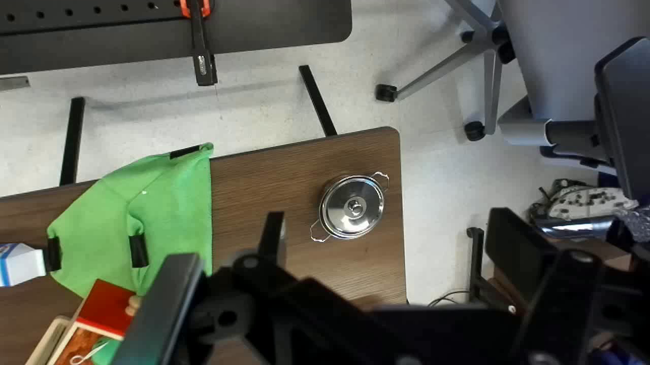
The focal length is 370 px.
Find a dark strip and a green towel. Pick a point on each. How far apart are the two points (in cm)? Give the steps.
Dark strip: at (136, 240), depth: about 49.5 cm
Green towel: at (150, 199), depth: about 48.8 cm
Gap across the image: about 5.8 cm
Depth gap = 49.5 - 48.8 = 0.7 cm
Straight-line distance = sqrt(gap across the image^2 + depth gap^2) = sqrt(5.8^2 + 0.7^2) = 5.8 cm
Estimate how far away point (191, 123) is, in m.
1.097
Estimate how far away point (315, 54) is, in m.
1.116
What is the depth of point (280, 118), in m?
1.150
